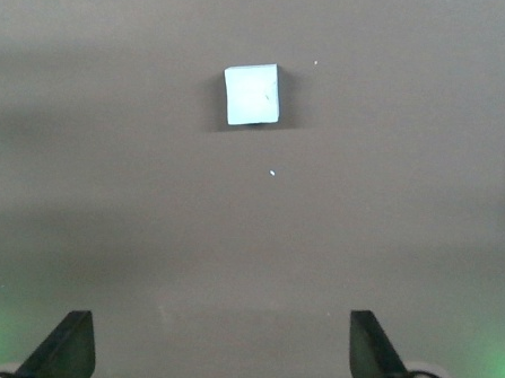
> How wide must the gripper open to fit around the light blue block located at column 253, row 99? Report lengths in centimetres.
Best guess: 5.5 cm.
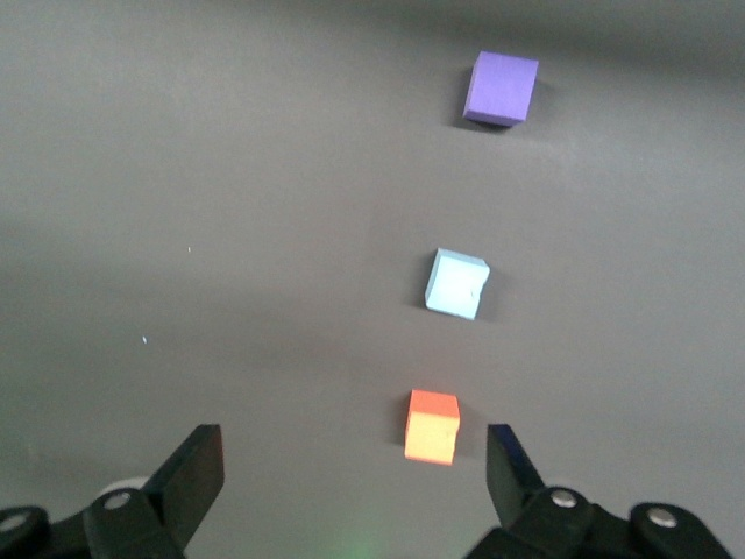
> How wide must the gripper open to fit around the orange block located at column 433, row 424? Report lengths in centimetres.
Best guess: 6.1 cm.
